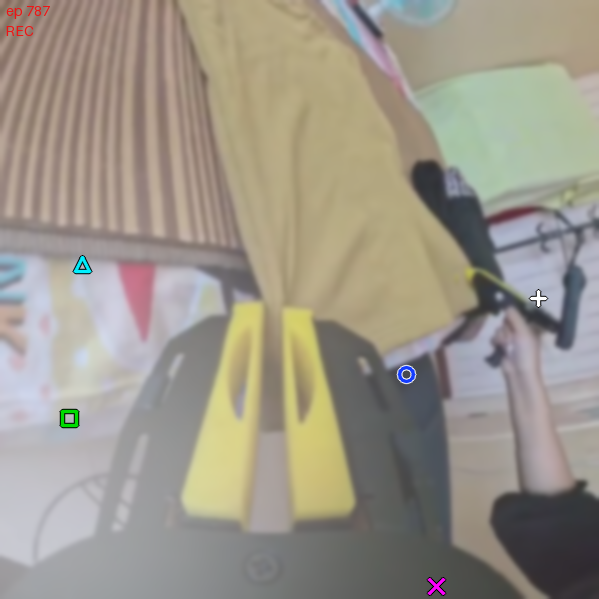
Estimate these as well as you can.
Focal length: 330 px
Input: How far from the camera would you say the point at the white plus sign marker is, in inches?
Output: Roughly 91.2 inches
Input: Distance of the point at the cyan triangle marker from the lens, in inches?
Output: Roughly 5.9 inches
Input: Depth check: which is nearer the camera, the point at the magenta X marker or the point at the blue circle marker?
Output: The point at the magenta X marker
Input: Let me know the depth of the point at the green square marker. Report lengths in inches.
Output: Roughly 5.9 inches
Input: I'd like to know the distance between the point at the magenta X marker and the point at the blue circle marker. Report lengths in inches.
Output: Roughly 21.9 inches
